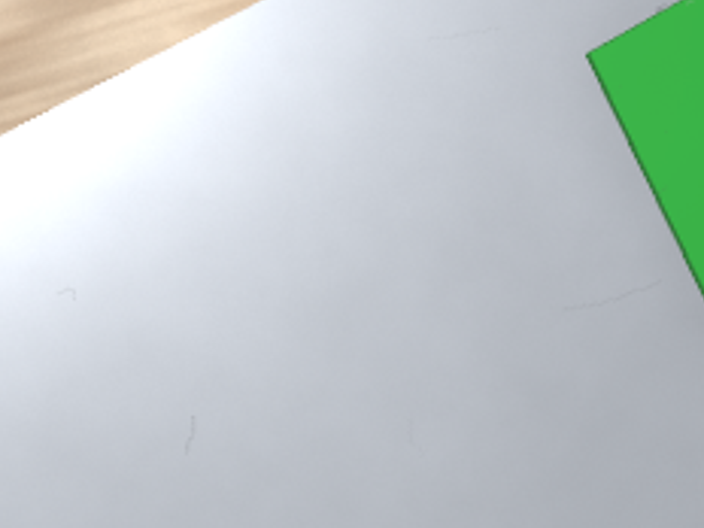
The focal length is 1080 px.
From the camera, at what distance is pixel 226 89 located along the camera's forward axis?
27.0 centimetres

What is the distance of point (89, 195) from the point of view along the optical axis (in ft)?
0.886

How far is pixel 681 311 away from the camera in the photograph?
0.292m

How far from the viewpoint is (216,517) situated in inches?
11.28

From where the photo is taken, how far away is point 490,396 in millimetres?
290

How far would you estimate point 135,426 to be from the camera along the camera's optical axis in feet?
0.920

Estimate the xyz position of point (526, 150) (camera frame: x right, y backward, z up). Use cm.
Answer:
(4.3, -28.0, 2.8)

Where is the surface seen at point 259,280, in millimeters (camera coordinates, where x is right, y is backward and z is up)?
(-24, -278, -4)

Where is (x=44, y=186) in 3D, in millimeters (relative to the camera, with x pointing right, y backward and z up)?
(-78, -268, 20)

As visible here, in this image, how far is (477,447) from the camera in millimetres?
291

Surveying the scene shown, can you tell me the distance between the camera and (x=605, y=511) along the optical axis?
298 mm

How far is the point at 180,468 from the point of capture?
28.3 cm
